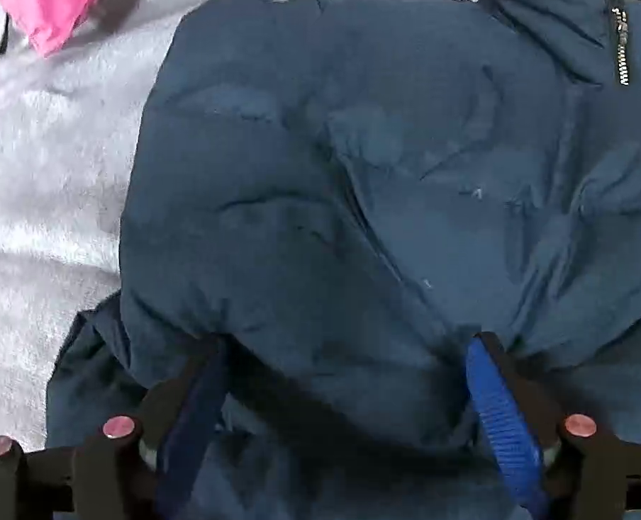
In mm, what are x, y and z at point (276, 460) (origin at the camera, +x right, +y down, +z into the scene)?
(-13, 59, 117)

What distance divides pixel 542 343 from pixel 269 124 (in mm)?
111

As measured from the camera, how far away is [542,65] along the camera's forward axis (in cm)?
18.8

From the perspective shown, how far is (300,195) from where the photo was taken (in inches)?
5.13

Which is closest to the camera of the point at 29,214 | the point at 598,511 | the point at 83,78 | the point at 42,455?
the point at 598,511

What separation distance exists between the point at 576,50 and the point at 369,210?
167 mm

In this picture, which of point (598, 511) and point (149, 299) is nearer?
point (598, 511)

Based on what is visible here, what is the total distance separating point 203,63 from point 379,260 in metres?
0.106

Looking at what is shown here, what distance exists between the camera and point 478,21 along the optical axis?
205 millimetres

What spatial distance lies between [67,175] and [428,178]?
17.7cm

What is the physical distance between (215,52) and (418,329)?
0.429 ft

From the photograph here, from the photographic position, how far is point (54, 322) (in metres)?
0.155

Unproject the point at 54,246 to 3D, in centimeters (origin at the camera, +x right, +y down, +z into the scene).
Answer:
(-12.2, -0.4, 17.2)

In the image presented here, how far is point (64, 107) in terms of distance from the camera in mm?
218

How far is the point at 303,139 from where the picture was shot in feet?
0.452

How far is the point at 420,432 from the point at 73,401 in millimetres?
113

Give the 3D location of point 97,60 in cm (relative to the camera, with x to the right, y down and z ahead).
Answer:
(-14.5, -12.4, 23.1)

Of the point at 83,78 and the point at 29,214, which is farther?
the point at 83,78

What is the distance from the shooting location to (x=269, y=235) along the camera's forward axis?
0.409 ft

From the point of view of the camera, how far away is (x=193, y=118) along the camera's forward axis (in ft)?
0.484

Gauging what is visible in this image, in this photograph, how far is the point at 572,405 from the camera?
10.1 cm

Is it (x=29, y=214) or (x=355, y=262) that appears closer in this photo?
(x=355, y=262)

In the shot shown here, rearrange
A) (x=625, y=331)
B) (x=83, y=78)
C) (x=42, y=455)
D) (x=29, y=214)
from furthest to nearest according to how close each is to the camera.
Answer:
(x=83, y=78), (x=29, y=214), (x=625, y=331), (x=42, y=455)
